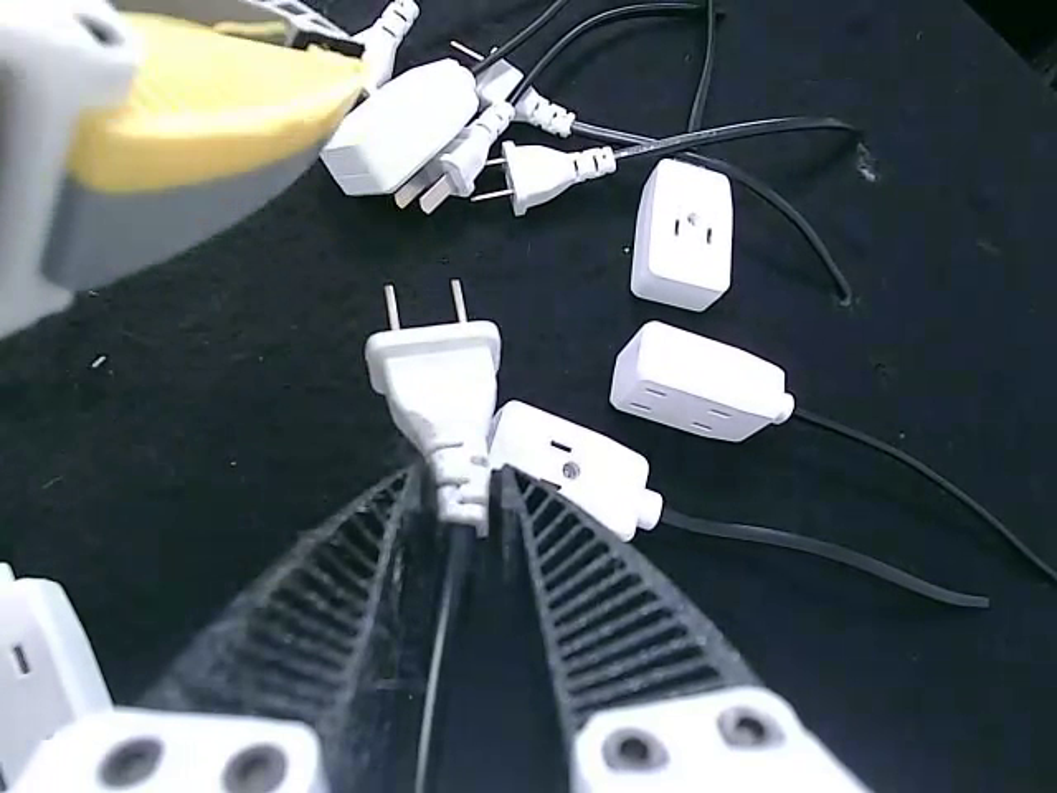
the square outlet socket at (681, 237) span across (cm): 3.2
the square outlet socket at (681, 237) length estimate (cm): 5.1
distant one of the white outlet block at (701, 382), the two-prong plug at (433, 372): white outlet block
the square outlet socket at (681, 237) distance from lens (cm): 25.1
